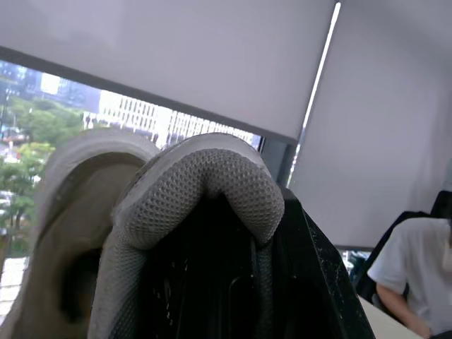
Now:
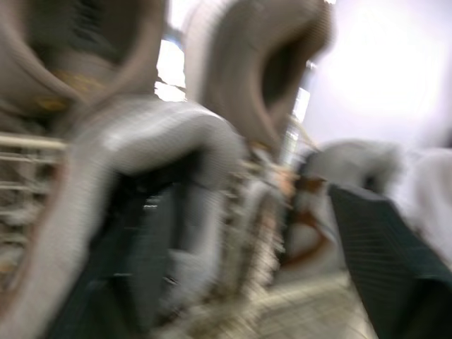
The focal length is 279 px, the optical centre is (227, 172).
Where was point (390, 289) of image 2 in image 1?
on the gripper
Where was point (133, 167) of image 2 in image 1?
moved
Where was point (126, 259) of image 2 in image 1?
on the gripper
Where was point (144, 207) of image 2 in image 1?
on the gripper
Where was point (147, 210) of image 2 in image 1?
on the gripper
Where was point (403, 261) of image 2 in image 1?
on the gripper
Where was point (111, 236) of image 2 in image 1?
on the gripper
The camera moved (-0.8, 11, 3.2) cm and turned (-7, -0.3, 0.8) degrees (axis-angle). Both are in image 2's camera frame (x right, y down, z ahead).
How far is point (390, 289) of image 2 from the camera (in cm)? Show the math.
Match in image 1: it moves with the camera, so can't triangulate
Depth ≈ 6.5 cm
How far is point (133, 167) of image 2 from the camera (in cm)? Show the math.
Match in image 1: it moved, so can't triangulate
Depth ≈ 7.7 cm
